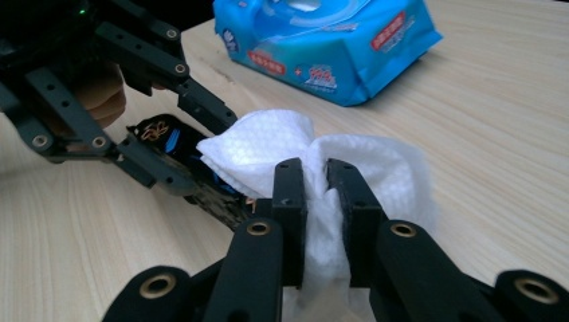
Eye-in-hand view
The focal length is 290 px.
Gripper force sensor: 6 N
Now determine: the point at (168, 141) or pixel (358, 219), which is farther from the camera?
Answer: point at (168, 141)
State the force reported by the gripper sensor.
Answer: The gripper force sensor reads 6 N.
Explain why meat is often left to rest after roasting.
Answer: Resting lets the juices redistribute, so the meat stays moist when it is cut.
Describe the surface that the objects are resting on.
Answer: A light wood-grain tabletop.
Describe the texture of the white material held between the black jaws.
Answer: It has a dimpled, embossed texture.
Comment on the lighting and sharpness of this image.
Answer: Dim, uneven lighting with a slightly soft focus.
